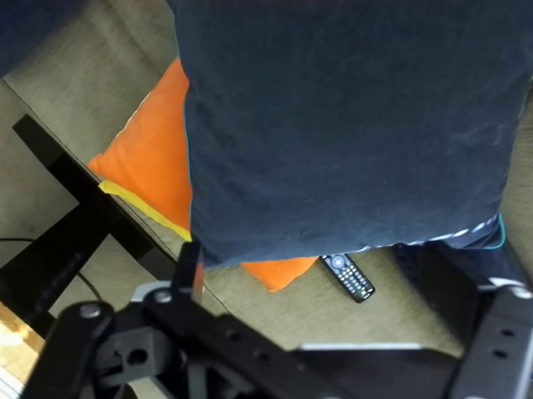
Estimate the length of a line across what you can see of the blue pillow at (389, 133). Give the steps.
Real size ≈ 35.5 cm
Edge pixels: (186, 133), (514, 133)
Apparent size = 514 - 186 = 328 px
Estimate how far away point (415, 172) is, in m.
0.42
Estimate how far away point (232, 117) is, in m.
0.41
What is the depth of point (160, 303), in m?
0.11
